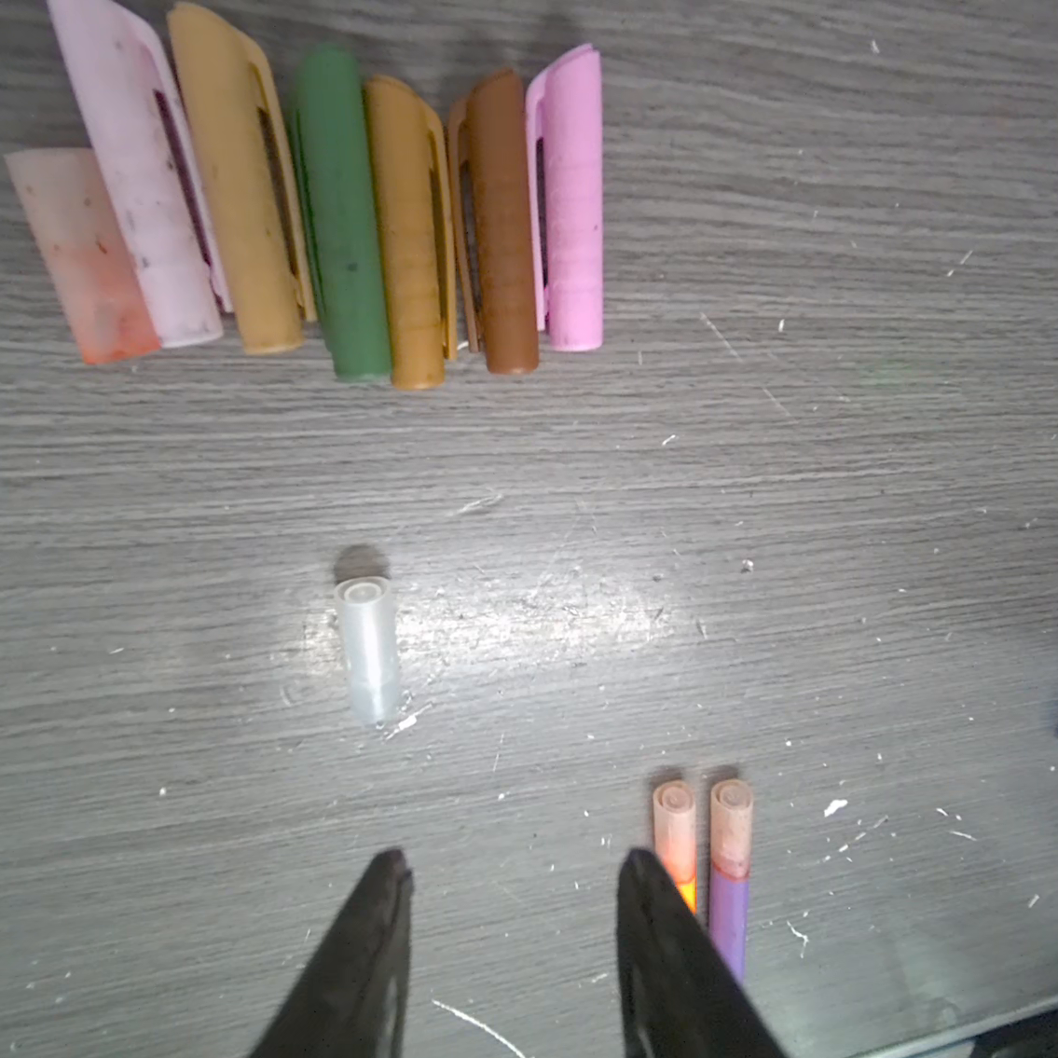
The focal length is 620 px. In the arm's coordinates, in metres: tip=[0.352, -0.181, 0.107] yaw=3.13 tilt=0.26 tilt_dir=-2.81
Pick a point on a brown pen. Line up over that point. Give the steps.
Brown pen: pixel (489, 160)
Going straight down, the gripper lands at: (419, 594)
Error right in the image ≈ 0.018 m
Error up in the image ≈ 0.102 m
Image right, in the arm's axes = (cos(yaw), sin(yaw)) = (cos(3.13), sin(3.13)) = (-1.000, 0.012)
Image up, in the arm's axes = (-sin(yaw), cos(yaw)) = (-0.012, -1.000)
Move = error right × image right + error up × image up = 0.018 × (-1.000, 0.012) + 0.102 × (-0.012, -1.000) = (-0.019, -0.102) m
New position = tip + move = (0.352, -0.181) + (-0.019, -0.102) = (0.333, -0.283) m
Length of the move = √((-0.019)² + (-0.102)²) = 0.104 m
Lined up before moving (within 0.02 m)? 0.104 ≥ 0.02, so no
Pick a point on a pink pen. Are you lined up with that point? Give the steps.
Pink pen: pixel (564, 103)
Going straight down, the gripper lands at: (419, 594)
Error right in the image ≈ 0.034 m
Error up in the image ≈ 0.113 m
Image right, in the arm's axes = (cos(yaw), sin(yaw)) = (cos(3.13), sin(3.13)) = (-1.000, 0.012)
Image up, in the arm's axes = (-sin(yaw), cos(yaw)) = (-0.012, -1.000)
Move = error right × image right + error up × image up = 0.034 × (-1.000, 0.012) + 0.113 × (-0.012, -1.000) = (-0.035, -0.113) m
New position = tip + move = (0.352, -0.181) + (-0.035, -0.113) = (0.317, -0.294) m
Length of the move = √((-0.035)² + (-0.113)²) = 0.118 m
Lined up (within 0.02 m)? 0.118 ≥ 0.02, so no
